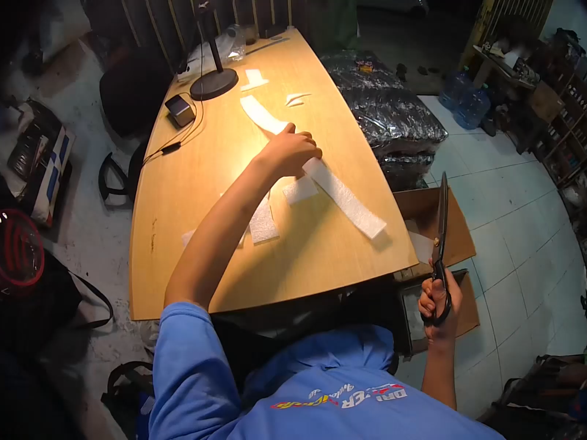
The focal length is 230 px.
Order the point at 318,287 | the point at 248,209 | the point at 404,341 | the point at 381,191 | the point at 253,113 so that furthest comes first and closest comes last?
the point at 404,341
the point at 253,113
the point at 381,191
the point at 318,287
the point at 248,209

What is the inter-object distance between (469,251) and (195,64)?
139.6 centimetres

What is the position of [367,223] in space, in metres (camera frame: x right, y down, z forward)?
(0.130, 0.007, 0.382)

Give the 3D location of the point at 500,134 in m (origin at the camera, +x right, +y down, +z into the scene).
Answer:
(2.210, -0.969, 1.524)

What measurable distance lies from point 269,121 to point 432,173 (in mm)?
1366

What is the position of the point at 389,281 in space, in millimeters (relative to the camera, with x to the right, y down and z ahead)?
(324, 211, 700)

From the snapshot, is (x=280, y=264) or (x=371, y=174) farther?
(x=371, y=174)

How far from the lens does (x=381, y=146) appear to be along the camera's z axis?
70.7 cm

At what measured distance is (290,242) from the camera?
1.276 feet

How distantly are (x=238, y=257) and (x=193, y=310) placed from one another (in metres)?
0.159

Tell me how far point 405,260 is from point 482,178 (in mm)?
1779

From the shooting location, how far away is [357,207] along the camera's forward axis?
0.400 m

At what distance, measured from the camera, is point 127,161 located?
97.2 centimetres

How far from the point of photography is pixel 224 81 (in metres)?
0.597

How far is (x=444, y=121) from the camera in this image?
1.612 metres

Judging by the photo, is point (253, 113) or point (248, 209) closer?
point (248, 209)

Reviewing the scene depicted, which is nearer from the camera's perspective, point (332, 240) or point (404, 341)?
point (332, 240)

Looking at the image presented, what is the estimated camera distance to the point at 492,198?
131.2 cm

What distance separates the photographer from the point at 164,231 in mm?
421

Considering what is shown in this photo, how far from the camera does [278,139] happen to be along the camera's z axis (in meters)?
0.361

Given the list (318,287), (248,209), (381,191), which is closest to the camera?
(248,209)

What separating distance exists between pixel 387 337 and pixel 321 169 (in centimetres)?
42.0

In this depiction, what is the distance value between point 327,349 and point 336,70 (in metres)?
1.138
